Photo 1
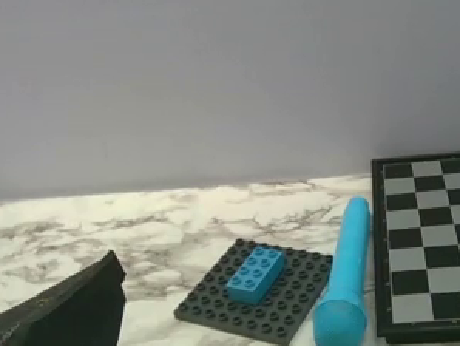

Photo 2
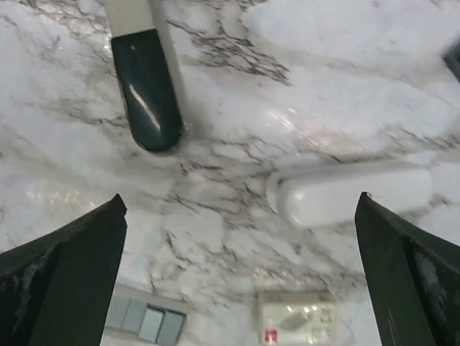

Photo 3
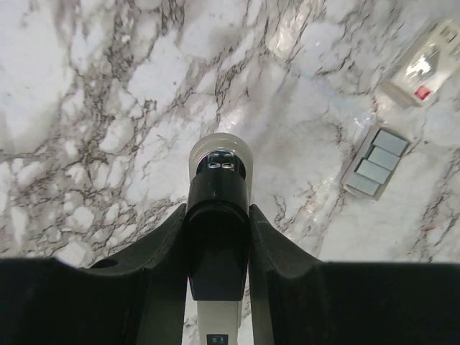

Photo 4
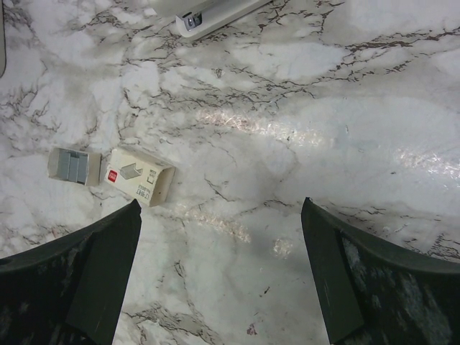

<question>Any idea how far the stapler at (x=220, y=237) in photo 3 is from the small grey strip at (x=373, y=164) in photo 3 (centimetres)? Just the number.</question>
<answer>16.3</answer>
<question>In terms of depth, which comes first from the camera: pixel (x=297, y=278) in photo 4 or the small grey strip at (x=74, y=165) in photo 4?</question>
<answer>pixel (x=297, y=278) in photo 4</answer>
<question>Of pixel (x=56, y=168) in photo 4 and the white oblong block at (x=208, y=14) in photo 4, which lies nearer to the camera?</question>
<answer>white oblong block at (x=208, y=14) in photo 4</answer>
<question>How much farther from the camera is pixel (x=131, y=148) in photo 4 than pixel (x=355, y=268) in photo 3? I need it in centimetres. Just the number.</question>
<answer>20.8</answer>
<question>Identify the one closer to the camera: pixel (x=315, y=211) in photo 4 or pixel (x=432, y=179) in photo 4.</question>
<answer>pixel (x=315, y=211) in photo 4</answer>
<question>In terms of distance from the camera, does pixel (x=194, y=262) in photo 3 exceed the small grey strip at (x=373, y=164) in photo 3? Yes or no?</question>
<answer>no</answer>
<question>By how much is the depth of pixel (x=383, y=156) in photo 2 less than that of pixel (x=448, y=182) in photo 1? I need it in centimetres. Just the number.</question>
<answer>41.5</answer>
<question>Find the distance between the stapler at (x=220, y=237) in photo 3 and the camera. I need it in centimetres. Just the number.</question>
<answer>11.6</answer>
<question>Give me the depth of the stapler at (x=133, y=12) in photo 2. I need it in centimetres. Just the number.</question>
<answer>20.9</answer>
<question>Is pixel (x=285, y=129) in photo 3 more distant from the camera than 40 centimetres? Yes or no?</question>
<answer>no</answer>
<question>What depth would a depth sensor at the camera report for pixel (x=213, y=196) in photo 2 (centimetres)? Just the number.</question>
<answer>27.8</answer>
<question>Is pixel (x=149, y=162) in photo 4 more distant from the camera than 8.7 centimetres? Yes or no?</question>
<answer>yes</answer>
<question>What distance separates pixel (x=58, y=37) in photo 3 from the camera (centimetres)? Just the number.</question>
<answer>24.2</answer>
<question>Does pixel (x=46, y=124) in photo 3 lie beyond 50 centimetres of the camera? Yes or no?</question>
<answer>no</answer>
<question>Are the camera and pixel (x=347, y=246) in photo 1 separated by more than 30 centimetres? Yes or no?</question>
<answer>yes</answer>
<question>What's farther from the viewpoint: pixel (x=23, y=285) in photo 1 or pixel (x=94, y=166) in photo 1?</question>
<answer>pixel (x=94, y=166) in photo 1</answer>
